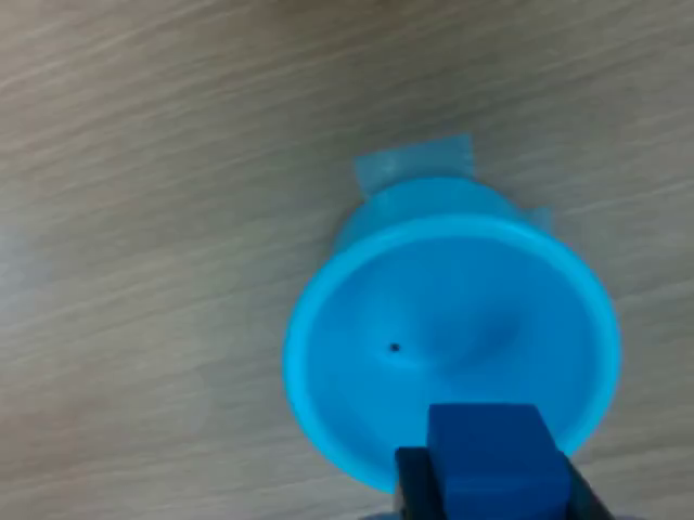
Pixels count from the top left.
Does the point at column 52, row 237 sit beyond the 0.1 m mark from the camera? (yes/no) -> Yes.
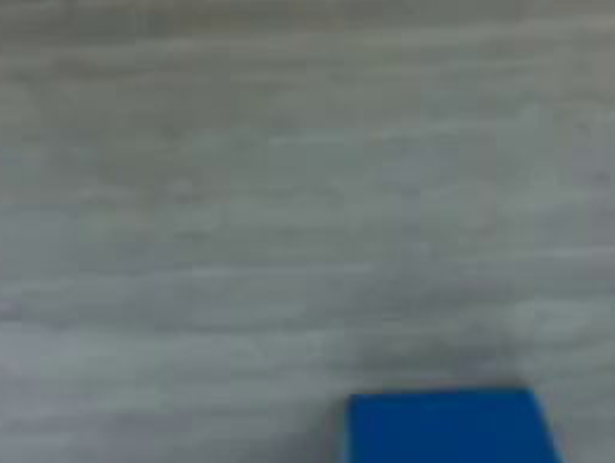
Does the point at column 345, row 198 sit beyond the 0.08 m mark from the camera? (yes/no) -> Yes.
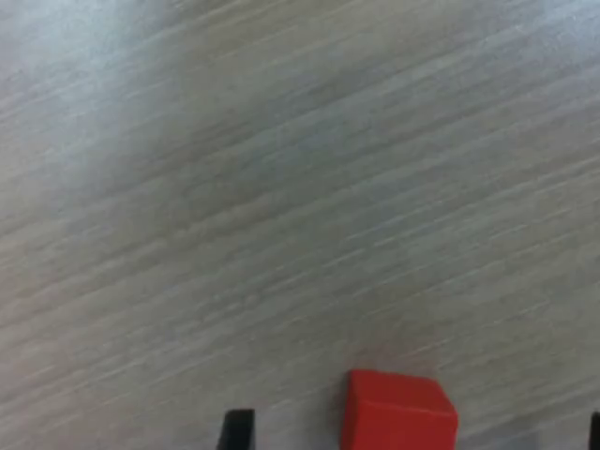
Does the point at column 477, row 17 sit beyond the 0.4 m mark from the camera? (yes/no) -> No.
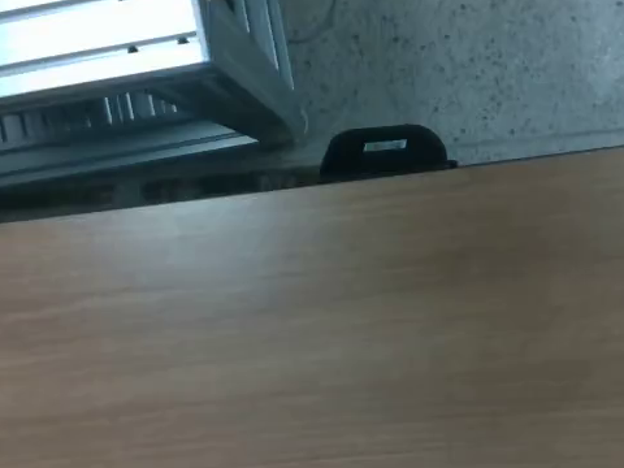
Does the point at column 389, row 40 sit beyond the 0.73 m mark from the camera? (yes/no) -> Yes.
